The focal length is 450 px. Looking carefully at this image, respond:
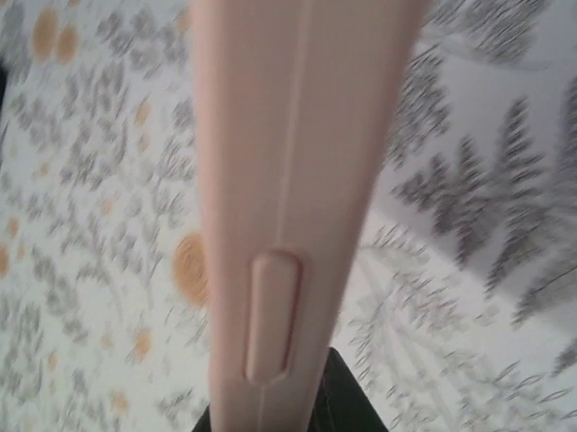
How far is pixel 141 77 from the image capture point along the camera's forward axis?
11.09 inches

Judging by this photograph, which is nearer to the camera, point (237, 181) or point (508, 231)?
point (237, 181)

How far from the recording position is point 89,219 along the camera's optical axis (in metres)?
0.314

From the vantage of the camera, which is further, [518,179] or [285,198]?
[518,179]

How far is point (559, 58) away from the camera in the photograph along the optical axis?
147mm

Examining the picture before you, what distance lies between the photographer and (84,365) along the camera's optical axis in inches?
12.29

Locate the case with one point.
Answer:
(297, 169)

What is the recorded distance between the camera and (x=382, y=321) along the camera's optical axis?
0.596ft

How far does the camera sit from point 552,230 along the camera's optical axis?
14.7 cm

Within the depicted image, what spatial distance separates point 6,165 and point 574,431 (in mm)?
442

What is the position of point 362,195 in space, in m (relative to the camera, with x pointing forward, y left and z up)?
(0.046, -0.007, 0.002)

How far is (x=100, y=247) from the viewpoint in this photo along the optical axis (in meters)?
0.304

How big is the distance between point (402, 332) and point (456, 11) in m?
0.123

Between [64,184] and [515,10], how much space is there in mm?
308

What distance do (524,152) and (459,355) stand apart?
2.95 inches

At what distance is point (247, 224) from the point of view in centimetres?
4.6

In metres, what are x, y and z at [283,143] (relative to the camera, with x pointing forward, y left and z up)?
(0.042, 0.001, 0.007)

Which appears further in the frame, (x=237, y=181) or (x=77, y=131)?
(x=77, y=131)
